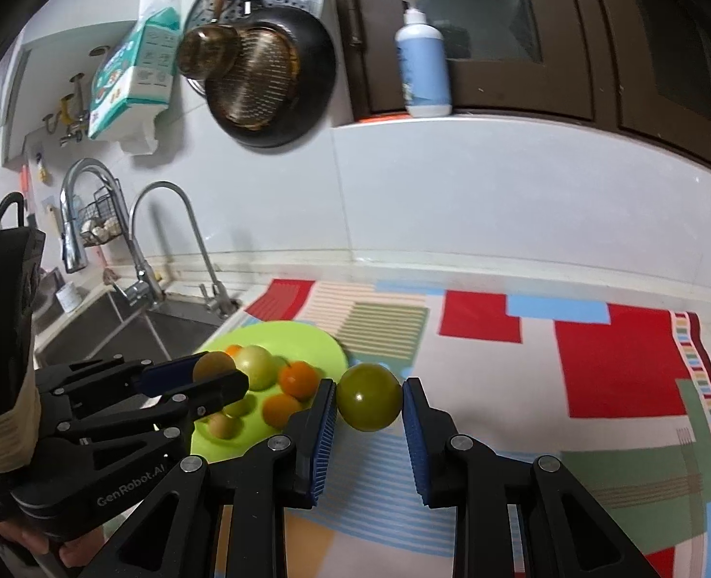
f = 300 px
Looking at the smooth olive-green round fruit at (368, 396) and the spot at (449, 64), the one further back is the spot at (449, 64).
Looking at the spot at (138, 219) and the patterned cloth at (605, 360), the one further back is the spot at (138, 219).
Looking at the spot at (172, 322) and the spot at (167, 234), the one further back is the spot at (167, 234).
